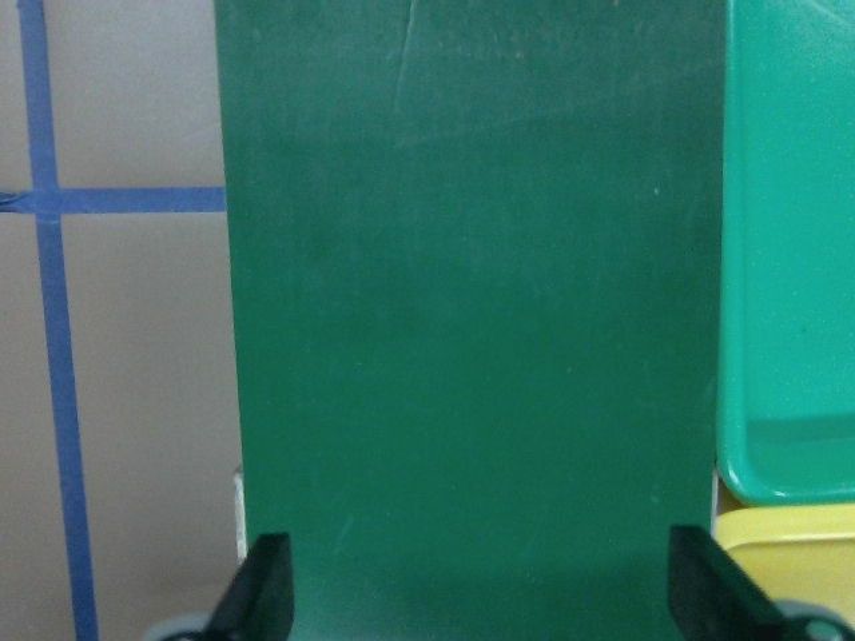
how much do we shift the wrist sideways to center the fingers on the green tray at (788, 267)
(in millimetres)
139 mm right, approximately.
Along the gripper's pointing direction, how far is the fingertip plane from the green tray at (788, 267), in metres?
0.111 m or so.
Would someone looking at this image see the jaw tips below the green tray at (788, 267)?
Yes.
